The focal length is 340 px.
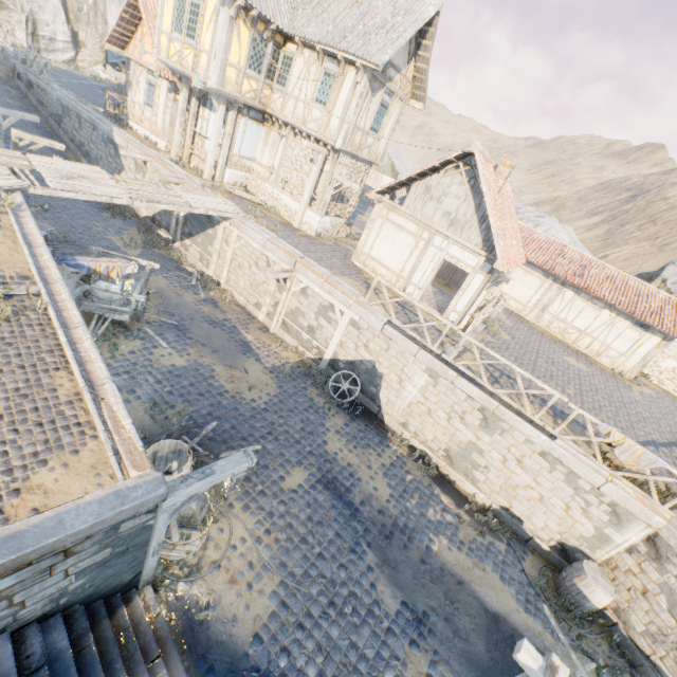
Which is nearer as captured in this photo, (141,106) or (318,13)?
(318,13)

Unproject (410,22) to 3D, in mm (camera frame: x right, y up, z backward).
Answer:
(2774, 12090, -12961)

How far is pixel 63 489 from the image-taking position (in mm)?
3996

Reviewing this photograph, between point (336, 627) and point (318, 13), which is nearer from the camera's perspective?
point (336, 627)

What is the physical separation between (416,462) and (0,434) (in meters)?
10.5

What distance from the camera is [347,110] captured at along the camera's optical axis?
45.8ft

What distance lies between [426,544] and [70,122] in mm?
27920

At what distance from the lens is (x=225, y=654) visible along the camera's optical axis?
5.83 m

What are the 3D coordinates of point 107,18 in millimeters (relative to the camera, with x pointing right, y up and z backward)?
(-25456, 35242, -37281)

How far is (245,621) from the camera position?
20.7 feet

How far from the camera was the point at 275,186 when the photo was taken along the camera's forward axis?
1741 cm

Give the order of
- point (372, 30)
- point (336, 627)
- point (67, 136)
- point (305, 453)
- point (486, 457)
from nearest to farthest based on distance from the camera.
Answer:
point (336, 627) → point (305, 453) → point (486, 457) → point (372, 30) → point (67, 136)

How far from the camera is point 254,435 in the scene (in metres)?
9.77

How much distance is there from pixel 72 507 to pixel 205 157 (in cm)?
1810

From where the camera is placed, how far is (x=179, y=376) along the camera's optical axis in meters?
10.5

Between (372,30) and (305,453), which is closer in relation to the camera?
(305,453)

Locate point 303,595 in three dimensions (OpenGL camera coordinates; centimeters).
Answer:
(-73, -531, -701)

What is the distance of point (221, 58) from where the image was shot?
13.3 metres

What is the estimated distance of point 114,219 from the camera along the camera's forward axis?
672 inches

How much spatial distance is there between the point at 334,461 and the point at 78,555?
6.83m

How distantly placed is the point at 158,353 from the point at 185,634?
24.6 ft

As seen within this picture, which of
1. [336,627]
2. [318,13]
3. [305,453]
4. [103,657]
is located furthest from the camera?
[318,13]

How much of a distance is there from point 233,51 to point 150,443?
14857 mm
